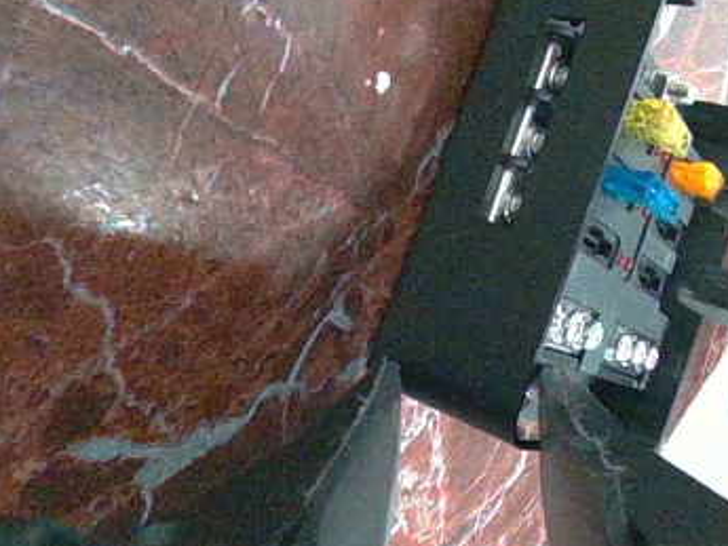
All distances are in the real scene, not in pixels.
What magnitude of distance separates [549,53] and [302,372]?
7.1 cm

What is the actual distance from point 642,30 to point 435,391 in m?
0.070

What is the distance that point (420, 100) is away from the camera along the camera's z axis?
145 mm

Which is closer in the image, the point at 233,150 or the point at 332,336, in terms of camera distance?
the point at 233,150

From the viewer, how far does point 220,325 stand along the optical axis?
0.125 metres

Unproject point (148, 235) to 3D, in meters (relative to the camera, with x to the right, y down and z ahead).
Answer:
(-0.028, -0.005, 0.112)

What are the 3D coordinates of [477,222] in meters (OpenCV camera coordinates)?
(0.020, -0.009, 0.143)

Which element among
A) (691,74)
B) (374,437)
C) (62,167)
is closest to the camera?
(62,167)

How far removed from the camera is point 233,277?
0.409ft

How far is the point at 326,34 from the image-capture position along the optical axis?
0.125m

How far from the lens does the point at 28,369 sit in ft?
0.344

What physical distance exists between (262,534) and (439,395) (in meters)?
0.067

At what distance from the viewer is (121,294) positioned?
0.112 metres

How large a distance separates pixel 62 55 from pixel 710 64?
0.203 meters

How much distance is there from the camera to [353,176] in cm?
13.7

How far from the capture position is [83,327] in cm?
10.9

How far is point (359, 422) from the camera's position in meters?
0.115

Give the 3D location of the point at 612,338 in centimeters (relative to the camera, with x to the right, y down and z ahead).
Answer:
(5.4, 1.4, 17.3)

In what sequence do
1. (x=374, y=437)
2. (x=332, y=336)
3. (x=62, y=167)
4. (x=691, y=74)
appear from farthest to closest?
1. (x=691, y=74)
2. (x=332, y=336)
3. (x=374, y=437)
4. (x=62, y=167)

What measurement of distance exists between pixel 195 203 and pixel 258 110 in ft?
0.053

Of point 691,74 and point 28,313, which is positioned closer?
point 28,313

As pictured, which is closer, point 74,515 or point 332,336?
point 74,515

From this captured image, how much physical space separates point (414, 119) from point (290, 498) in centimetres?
7.8
